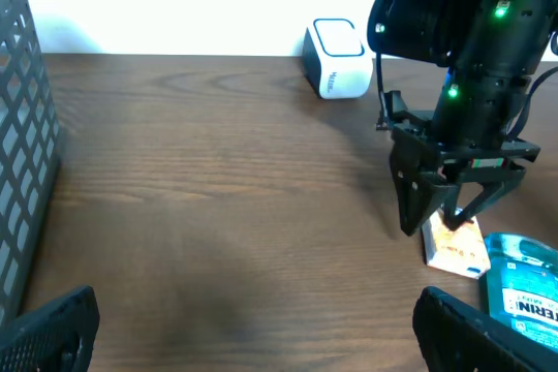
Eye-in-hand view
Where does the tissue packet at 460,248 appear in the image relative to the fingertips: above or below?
above

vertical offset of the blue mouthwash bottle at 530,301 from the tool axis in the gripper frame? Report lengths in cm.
down 14.1cm

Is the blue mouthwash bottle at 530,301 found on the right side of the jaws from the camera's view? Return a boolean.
true

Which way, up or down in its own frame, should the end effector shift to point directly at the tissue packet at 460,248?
down

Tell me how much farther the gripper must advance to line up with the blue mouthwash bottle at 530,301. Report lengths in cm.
14.2cm

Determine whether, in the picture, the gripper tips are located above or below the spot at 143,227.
below

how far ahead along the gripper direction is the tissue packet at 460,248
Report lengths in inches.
7.8in

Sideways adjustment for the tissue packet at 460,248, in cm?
right 20.4cm

